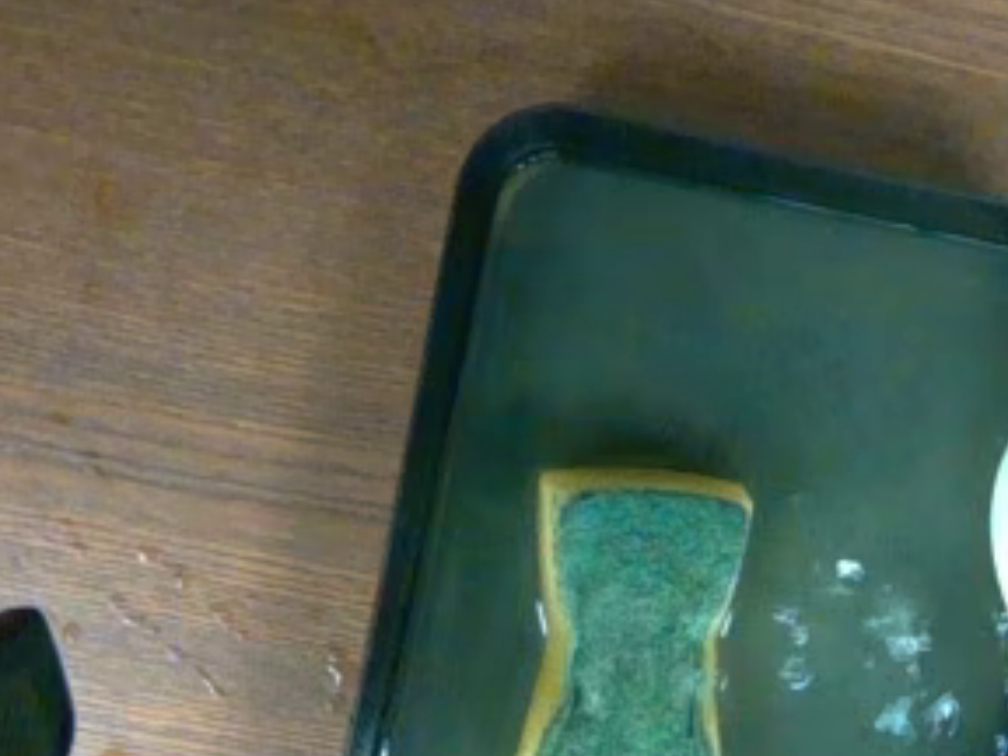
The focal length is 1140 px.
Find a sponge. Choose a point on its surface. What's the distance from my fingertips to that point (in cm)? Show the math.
Where the fingertips would meet: at (623, 667), depth ≈ 9.5 cm
Sponge: at (642, 530), depth ≈ 29.7 cm
Ahead = object depth − fingertip depth = 29.7 − 9.5 = 20.2 cm
Right of the fingertips ≈ 0.3 cm
Down from the fingertips ≈ 3.5 cm
Distance = √(ahead² + right² + down²) = √(20.2² + 0.3² + 3.5²) = 20.5 cm
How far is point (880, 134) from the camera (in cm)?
33.8
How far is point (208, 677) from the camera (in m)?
0.315
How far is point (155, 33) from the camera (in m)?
0.324
